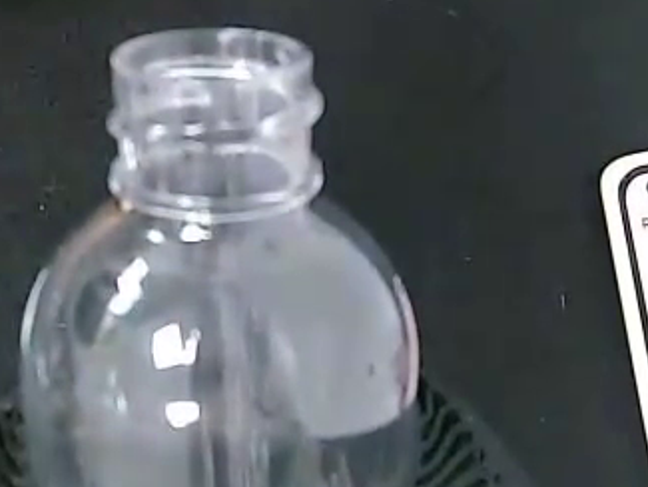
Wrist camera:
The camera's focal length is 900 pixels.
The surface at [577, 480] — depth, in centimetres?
Approximately 25.4cm

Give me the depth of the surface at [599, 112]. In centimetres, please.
Approximately 26.5cm

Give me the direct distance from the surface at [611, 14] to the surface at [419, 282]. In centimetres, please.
Approximately 9.9cm

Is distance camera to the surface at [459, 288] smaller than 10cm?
No

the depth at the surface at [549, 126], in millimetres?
Approximately 261mm

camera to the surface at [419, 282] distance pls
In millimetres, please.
Approximately 247mm

